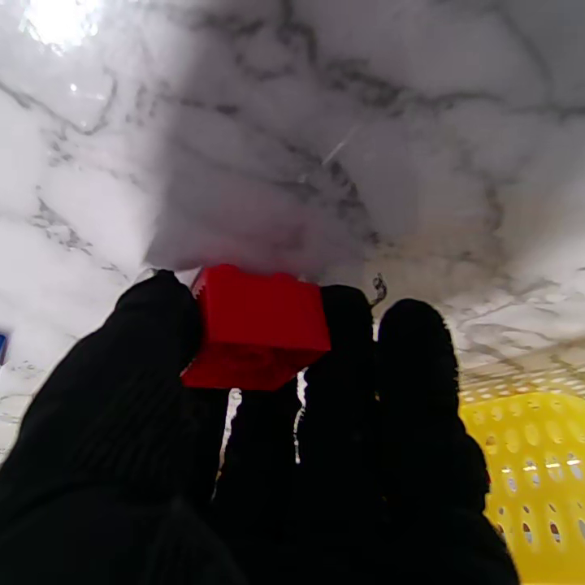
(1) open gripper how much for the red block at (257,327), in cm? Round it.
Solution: Close to 3 cm.
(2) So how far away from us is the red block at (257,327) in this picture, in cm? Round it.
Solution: About 11 cm from the camera.
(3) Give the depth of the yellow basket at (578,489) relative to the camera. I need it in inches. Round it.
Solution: 5 in from the camera.
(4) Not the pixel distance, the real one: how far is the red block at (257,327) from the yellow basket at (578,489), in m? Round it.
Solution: roughly 0.12 m
